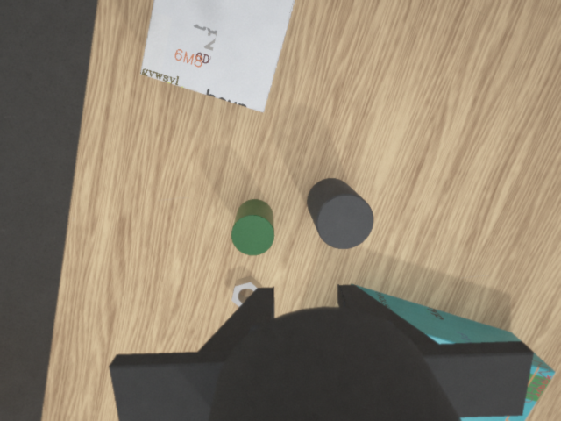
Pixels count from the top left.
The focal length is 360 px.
- the cylinder near (339, 214)/the nut near (243, 285) closer to camera: the cylinder
- the box near (217, 46) depth estimate: 23.0 cm
- measured distance the nut near (243, 285) to the cylinder near (339, 214): 12.2 cm
